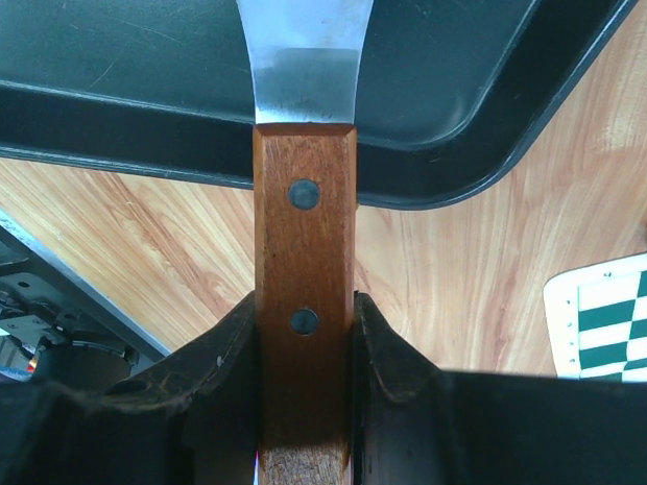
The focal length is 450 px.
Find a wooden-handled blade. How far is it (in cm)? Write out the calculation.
Position in the image: (304, 151)
Edges: (258, 311), (352, 311)
Size in pixels = 352 - 258 = 94 px
True size ≈ 2.2 cm
Distance from the camera = focal length × true size / size in pixels = 450 × 2.2 / 94 = 10.5 cm
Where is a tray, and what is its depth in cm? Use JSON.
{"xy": [98, 83], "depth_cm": 17.0}
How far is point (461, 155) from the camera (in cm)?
18.9
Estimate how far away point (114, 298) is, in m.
0.291
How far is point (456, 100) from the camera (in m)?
0.181
